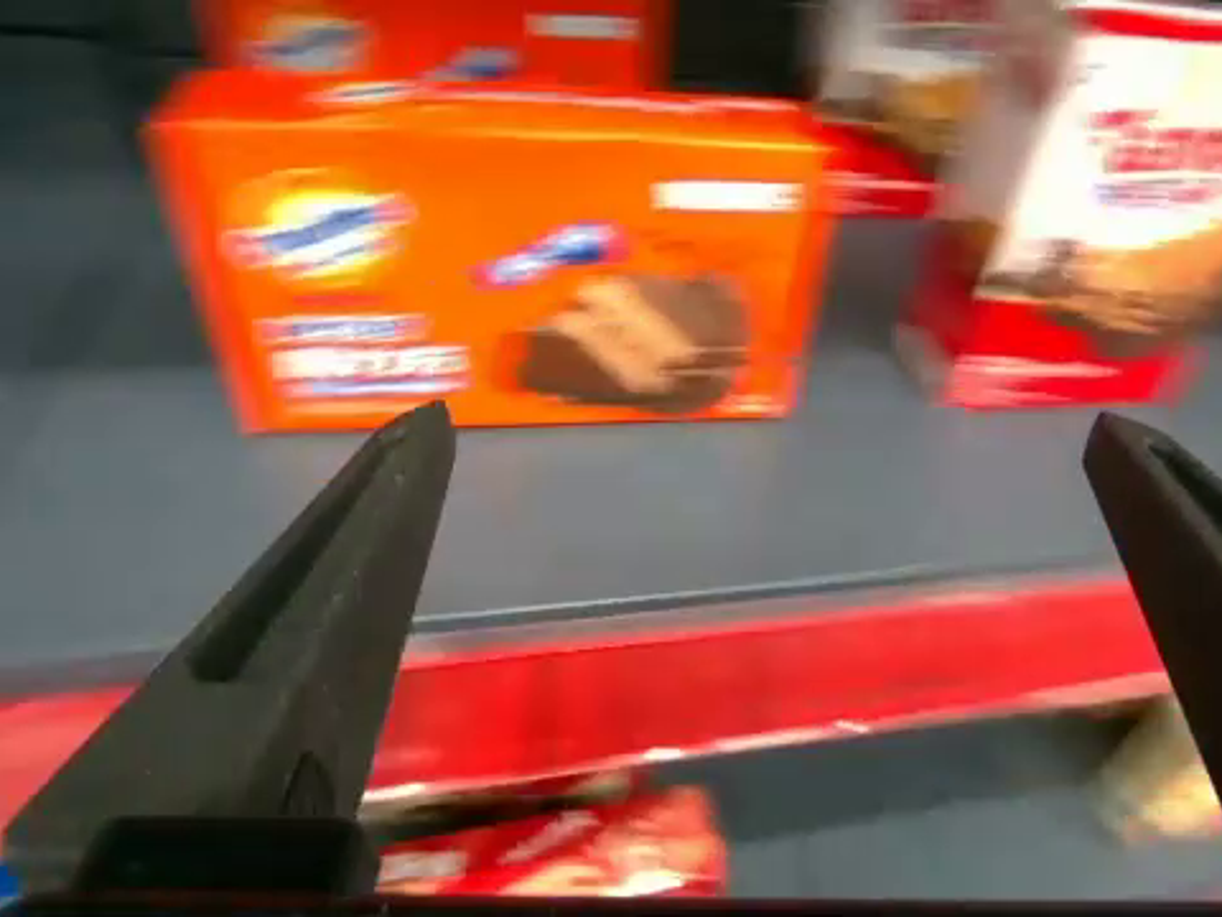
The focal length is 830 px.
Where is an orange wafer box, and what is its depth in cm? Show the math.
Pixel: (525, 253)
Endpoints: (488, 90), (488, 424)
Size in the image = 424 - 90 = 334 px
Actual size: about 10.9 cm
Depth = focal length * actual size / size in the image = 830 * 10.9 / 334 = 27.1 cm
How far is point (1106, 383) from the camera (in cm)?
33.6
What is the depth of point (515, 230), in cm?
25.1
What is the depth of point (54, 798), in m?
0.06
